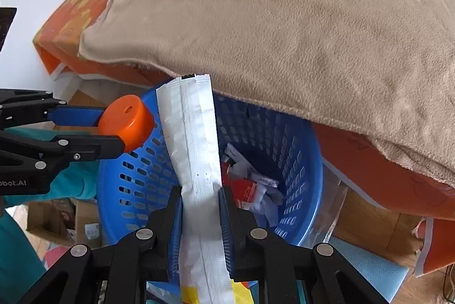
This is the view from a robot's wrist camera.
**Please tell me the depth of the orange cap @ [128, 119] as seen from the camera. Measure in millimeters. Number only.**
162

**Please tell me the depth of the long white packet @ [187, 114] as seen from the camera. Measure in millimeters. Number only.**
140

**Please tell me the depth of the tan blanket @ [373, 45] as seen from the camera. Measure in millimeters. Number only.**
137

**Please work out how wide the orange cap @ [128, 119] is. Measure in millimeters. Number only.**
33

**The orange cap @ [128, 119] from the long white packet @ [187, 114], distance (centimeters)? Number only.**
5.2

